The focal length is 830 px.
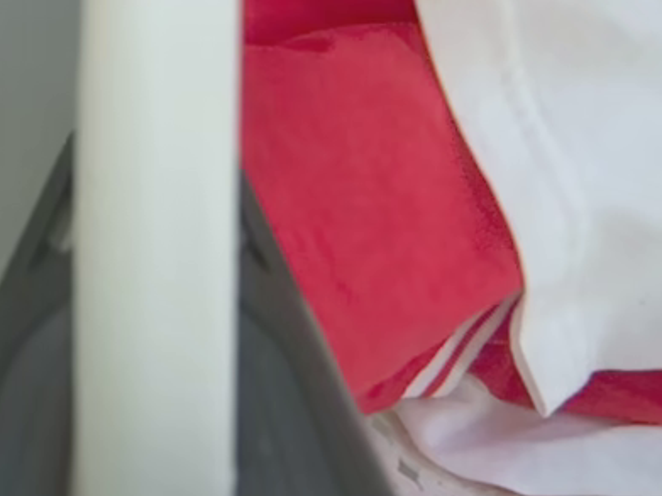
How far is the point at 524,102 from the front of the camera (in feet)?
0.548

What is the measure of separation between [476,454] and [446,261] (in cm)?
6.8

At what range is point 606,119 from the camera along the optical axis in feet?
0.570

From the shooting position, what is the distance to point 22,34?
0.261m

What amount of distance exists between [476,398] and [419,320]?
5.8cm

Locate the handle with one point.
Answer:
[158, 80]

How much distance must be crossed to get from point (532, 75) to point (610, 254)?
0.142ft

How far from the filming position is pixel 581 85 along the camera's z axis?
17.0cm

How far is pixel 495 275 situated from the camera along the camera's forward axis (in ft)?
0.586

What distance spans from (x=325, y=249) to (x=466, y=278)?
0.032m

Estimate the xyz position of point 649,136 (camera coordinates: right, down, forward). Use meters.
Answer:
(0.061, -0.023, 0.178)

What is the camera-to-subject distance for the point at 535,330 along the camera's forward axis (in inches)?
7.45

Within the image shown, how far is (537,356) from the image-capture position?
0.194 m

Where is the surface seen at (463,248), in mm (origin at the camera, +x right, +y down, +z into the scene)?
(25, -1, 173)

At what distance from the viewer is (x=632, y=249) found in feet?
0.619
